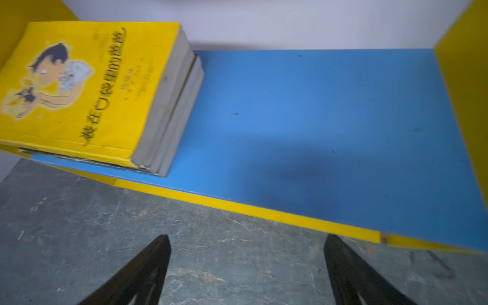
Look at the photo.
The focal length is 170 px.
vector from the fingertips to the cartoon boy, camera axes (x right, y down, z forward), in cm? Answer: (-21.9, -13.4, 10.0)
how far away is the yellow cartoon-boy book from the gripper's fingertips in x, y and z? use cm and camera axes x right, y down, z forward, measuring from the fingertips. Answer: (-17.8, -12.2, 8.9)
